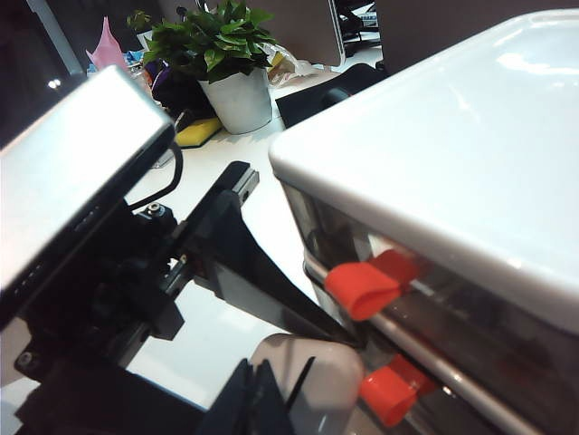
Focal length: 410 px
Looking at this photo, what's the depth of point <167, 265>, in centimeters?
Roughly 18.3 cm.
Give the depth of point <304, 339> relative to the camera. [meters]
It's 0.166 m away.
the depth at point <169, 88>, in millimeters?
It's roughly 1041 mm from the lens.
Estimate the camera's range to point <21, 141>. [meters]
Looks like 0.096 m.
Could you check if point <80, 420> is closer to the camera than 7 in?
yep
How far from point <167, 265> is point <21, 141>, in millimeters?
Close to 95 mm.
